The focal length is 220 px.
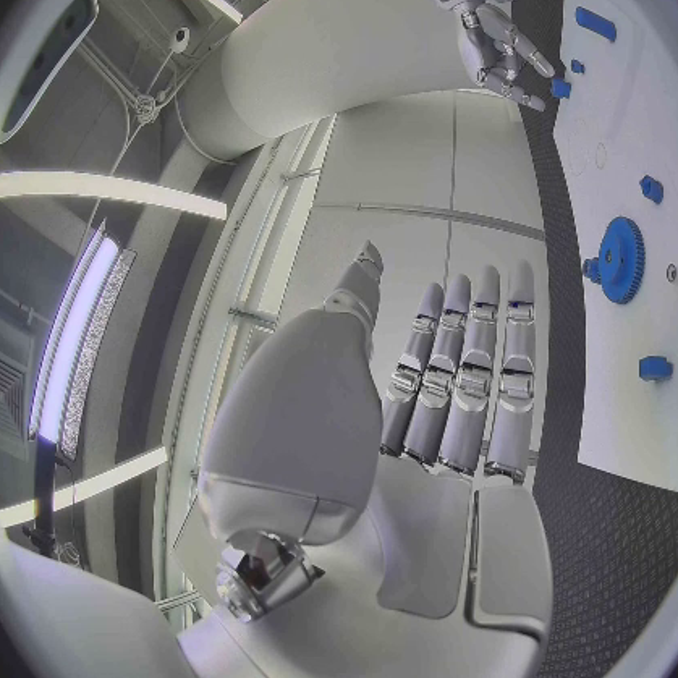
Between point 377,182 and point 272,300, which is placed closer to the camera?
point 377,182

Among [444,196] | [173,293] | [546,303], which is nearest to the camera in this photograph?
[546,303]

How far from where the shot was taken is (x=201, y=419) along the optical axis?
68.37 inches

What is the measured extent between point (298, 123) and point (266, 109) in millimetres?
273

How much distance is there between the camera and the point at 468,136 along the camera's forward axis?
96.0 cm

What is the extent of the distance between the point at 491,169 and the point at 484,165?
0.131 feet

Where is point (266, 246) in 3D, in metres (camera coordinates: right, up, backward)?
(-0.673, 0.668, -1.885)

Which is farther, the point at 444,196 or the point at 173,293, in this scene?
the point at 173,293

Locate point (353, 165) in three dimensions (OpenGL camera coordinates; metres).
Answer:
(0.082, 0.899, -1.251)

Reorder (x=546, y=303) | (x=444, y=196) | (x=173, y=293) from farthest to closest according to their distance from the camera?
1. (x=173, y=293)
2. (x=444, y=196)
3. (x=546, y=303)

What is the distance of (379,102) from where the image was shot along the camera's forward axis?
4.247ft

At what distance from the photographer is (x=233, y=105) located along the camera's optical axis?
1248mm

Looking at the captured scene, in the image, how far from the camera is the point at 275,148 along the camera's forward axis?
1908 mm

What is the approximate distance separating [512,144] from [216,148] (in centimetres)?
244.0

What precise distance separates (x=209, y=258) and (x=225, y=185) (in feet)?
2.52

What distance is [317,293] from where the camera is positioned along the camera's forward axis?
3.800 ft

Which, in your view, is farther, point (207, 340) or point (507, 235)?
point (207, 340)

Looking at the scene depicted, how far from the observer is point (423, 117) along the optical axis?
1.11m

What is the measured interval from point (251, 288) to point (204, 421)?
1061 mm

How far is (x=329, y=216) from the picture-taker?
4.073 feet

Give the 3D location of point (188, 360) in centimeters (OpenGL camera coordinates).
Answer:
(-126.0, -14.9, -160.6)

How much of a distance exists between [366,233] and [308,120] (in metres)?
0.97

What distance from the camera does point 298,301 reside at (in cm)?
120.7
